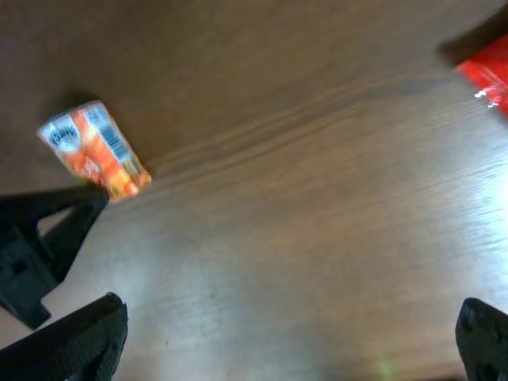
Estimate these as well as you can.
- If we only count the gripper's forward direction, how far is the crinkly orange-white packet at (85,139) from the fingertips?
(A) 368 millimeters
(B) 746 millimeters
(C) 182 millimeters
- (C) 182 millimeters
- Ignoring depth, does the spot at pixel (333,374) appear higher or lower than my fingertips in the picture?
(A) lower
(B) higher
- (A) lower
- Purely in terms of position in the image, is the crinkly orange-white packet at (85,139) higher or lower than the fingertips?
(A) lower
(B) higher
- (B) higher
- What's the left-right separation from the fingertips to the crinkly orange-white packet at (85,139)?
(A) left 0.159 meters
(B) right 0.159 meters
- (A) left 0.159 meters
